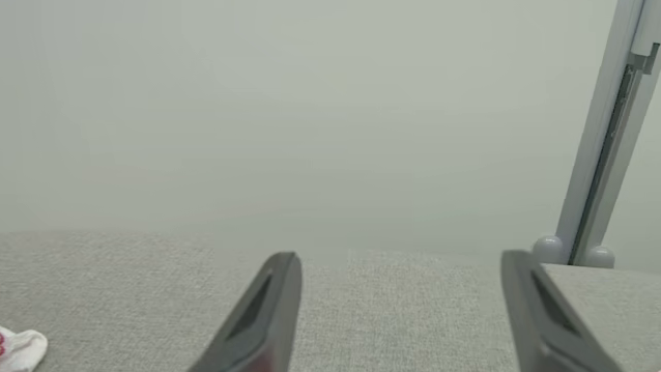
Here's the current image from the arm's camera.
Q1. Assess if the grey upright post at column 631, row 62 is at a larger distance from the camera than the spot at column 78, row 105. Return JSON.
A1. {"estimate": false}

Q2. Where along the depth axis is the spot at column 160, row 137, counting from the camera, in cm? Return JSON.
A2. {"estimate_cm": 69.7}

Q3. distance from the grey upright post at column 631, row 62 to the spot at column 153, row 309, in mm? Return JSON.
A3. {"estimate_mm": 573}

